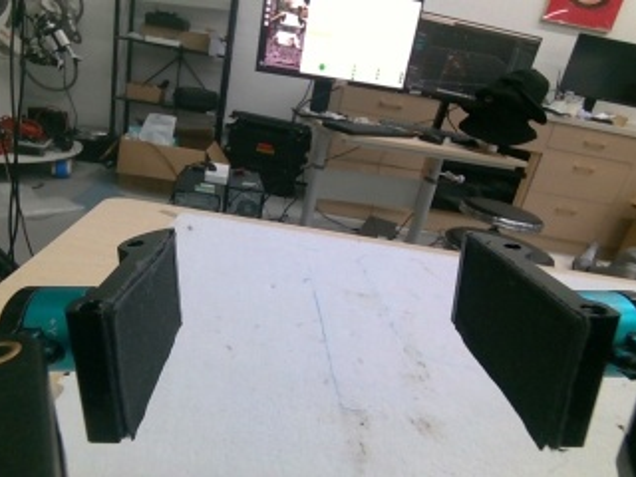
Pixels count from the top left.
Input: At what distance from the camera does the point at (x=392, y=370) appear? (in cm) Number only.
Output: 26.9
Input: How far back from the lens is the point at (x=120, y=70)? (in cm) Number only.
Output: 291.3
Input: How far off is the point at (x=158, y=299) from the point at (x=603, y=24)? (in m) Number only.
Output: 3.719
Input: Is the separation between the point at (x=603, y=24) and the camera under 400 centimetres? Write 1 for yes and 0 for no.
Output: 1
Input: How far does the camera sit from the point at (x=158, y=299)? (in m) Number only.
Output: 0.086
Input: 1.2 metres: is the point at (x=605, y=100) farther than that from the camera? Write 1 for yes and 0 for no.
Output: 1
